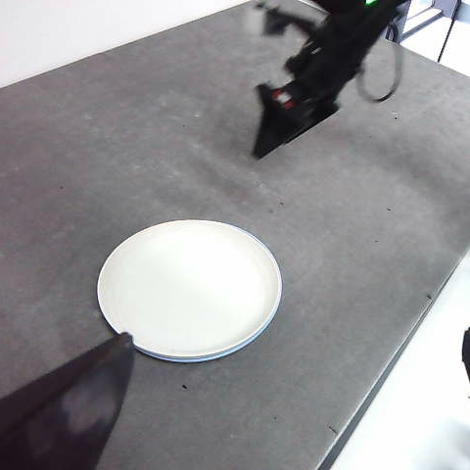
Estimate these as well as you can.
- end effector tip to the white plate at pixel x=191, y=288 distance: 44.2 centimeters
